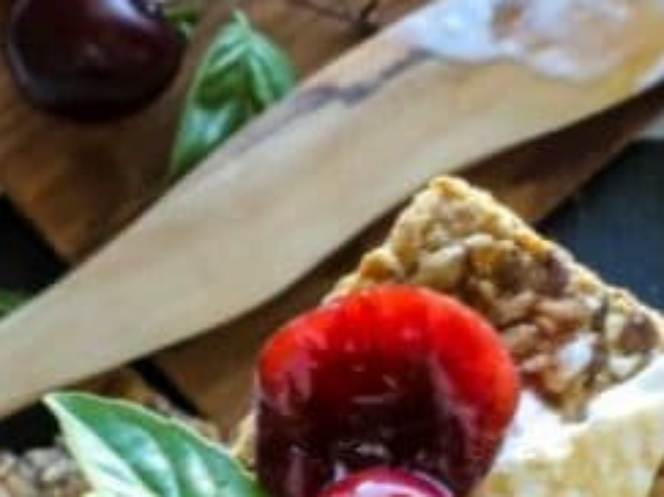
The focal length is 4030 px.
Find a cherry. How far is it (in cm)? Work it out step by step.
Location: (381, 391)
Endpoints: (258, 421), (515, 364)
Size in the image = √((515 - 258)² + (421 - 364)²) = 263 px
Actual size ≈ 2.8 cm
Distance from the camera = focal length · actual size / size in the image = 4030 · 2.8 / 263 = 42.9 cm
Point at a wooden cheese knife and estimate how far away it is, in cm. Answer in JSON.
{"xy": [255, 211], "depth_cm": 51.9}
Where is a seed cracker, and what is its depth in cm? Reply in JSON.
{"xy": [566, 372], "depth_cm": 44.2}
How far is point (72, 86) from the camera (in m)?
0.523
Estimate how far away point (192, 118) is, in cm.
52.0
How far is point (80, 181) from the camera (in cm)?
53.3
